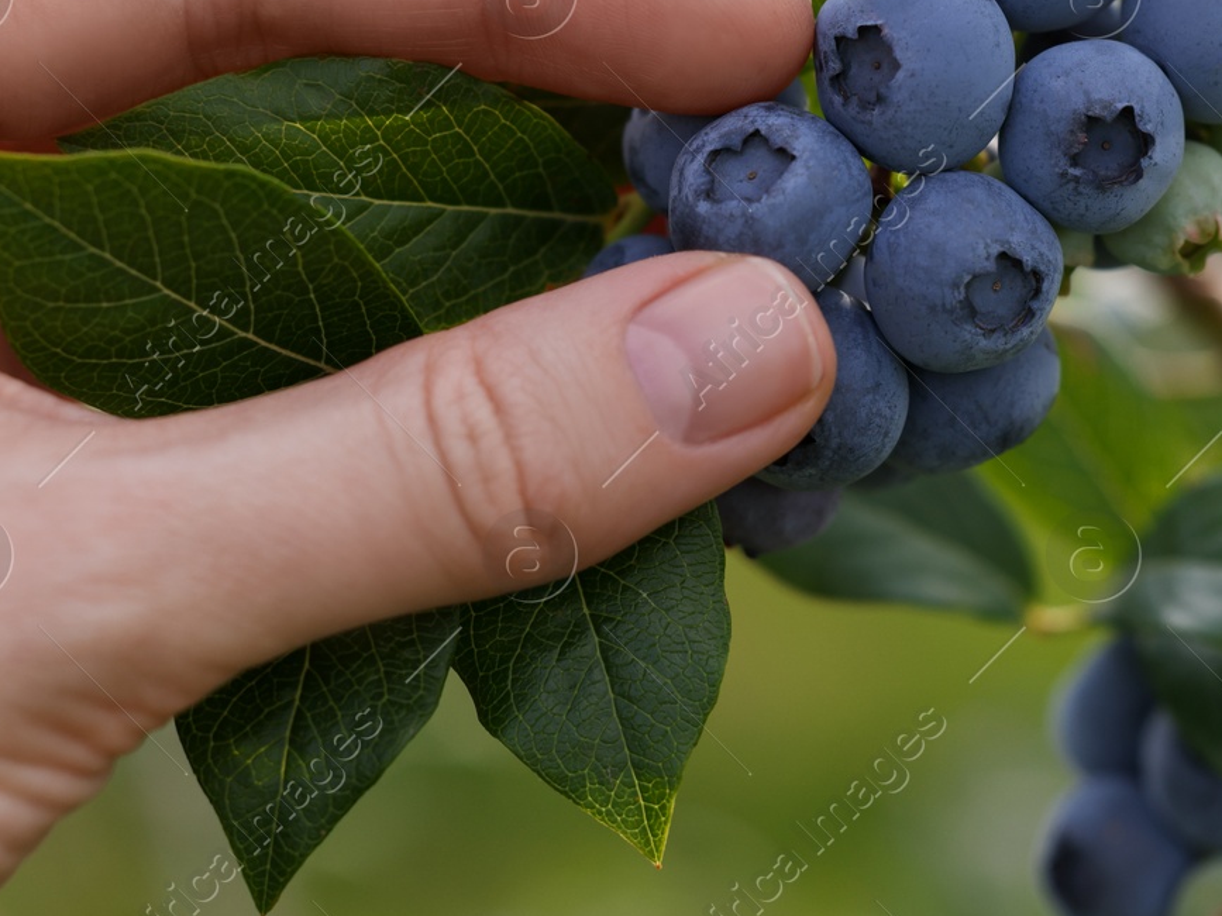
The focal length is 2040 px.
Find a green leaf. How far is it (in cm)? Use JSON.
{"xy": [398, 169], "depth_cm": 16.0}
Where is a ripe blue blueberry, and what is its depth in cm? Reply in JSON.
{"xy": [914, 66], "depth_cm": 15.0}
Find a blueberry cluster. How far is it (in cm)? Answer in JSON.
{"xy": [987, 165], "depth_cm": 16.4}
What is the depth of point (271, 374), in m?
0.16
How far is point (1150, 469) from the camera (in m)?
0.22
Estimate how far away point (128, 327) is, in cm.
15.3
